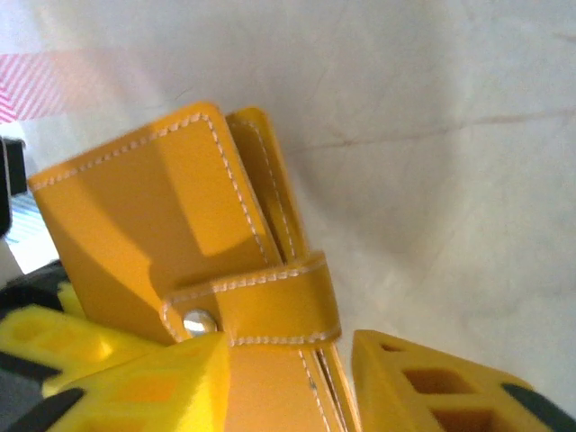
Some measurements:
<question>Report the point-to-point distance between the spot at (164, 43) and the card holder located at (153, 225). Reply in plain English.</question>
<answer>Straight-line distance, the spot at (164, 43) to the card holder located at (153, 225): 3.0in.</answer>
<question>Report the point-to-point distance between the spot at (368, 252) and the spot at (493, 221). Tell me briefly.</question>
<answer>Straight-line distance, the spot at (368, 252) to the spot at (493, 221): 1.3in.</answer>
<question>Report the point-to-point distance between the spot at (554, 331) and the spot at (244, 84). Tell me briefly.</question>
<answer>Straight-line distance, the spot at (554, 331) to the spot at (244, 84): 3.7in.</answer>
<question>Report the point-to-point distance between the spot at (202, 385) and the spot at (320, 121). Tell me briefly.</question>
<answer>Straight-line distance, the spot at (202, 385) to the spot at (320, 121): 2.6in.</answer>
<question>How far back from the lens is the card holder located at (153, 225)? Answer in a sentence.</question>
<answer>Along the camera's viewing axis, the card holder located at (153, 225) is 3.7in out.</answer>
<question>For this image, is the spot at (554, 331) less than 3.4in away from the camera?</question>
<answer>yes</answer>
